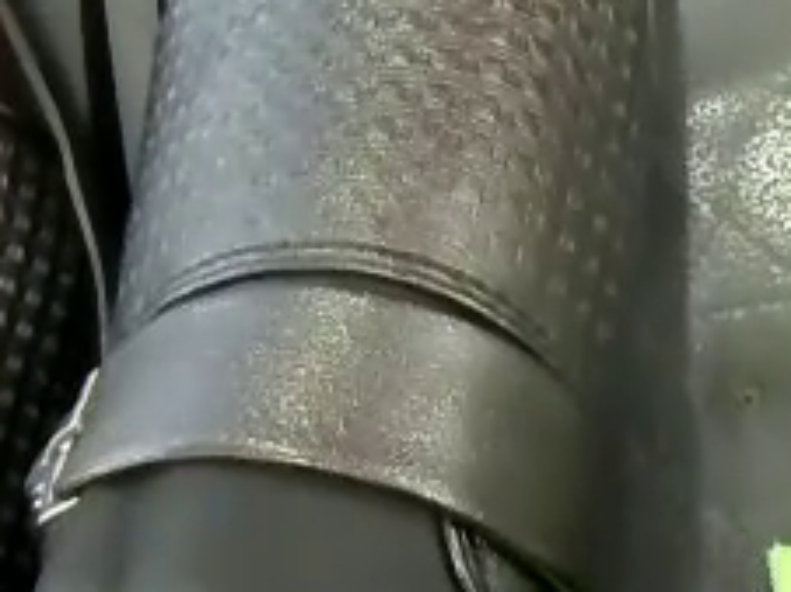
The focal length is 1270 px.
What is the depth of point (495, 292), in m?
0.148
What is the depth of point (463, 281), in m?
0.147
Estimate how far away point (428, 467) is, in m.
0.132
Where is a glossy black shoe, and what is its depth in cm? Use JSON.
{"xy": [341, 453], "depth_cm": 13.1}
